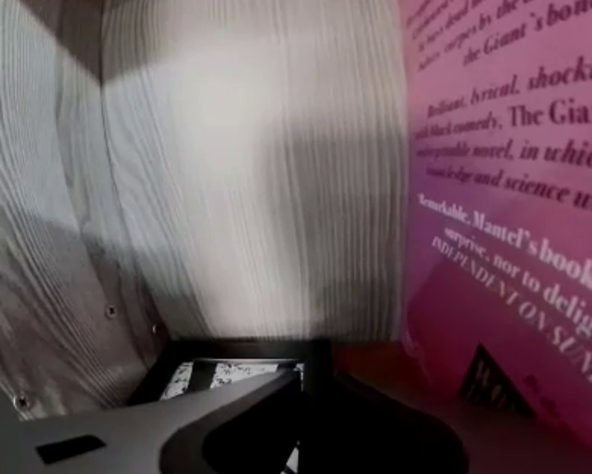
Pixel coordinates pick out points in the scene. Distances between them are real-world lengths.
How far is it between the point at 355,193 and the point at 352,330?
3.40 inches

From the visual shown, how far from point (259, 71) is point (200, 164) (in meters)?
0.050

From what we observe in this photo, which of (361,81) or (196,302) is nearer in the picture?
(361,81)

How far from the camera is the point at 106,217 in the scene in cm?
10.2

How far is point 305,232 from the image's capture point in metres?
0.115

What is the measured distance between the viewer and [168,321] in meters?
0.136

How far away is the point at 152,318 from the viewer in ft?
0.415

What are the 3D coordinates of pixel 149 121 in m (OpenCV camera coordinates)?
(-0.072, -0.057, 0.099)

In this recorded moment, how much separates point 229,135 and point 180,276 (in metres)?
0.082

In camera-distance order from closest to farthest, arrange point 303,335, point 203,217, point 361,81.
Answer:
point 361,81
point 203,217
point 303,335

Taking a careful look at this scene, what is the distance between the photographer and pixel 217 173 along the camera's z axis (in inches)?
4.20

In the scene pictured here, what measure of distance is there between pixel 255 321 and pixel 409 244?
0.335ft

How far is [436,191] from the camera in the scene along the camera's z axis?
8.7 cm

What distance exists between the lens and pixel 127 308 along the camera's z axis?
0.356 feet

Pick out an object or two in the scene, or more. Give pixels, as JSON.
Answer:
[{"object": "book", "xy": [582, 179]}]

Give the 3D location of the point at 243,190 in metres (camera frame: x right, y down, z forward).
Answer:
(-0.025, -0.023, 0.109)

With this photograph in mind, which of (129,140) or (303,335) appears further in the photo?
(303,335)

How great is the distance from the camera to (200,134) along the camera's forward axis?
101mm
